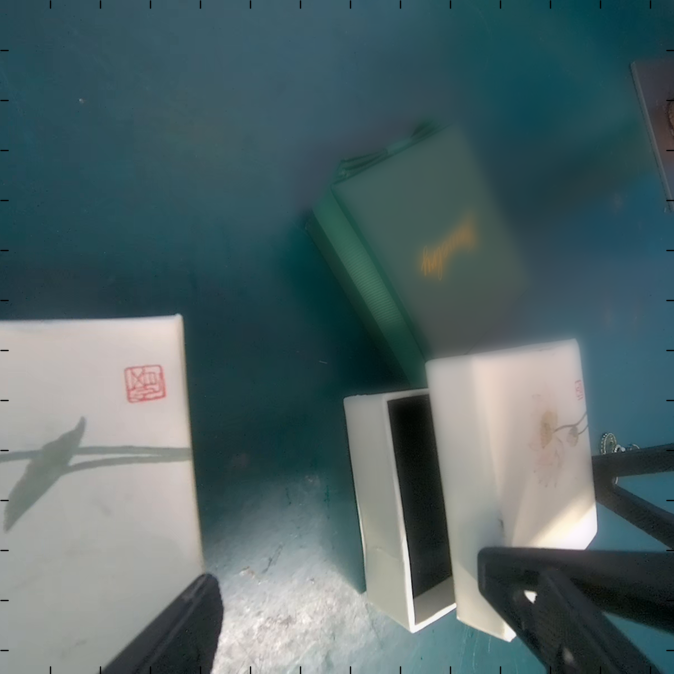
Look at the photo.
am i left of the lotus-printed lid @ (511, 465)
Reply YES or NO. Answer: YES
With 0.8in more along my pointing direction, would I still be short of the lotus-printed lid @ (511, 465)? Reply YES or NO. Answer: YES
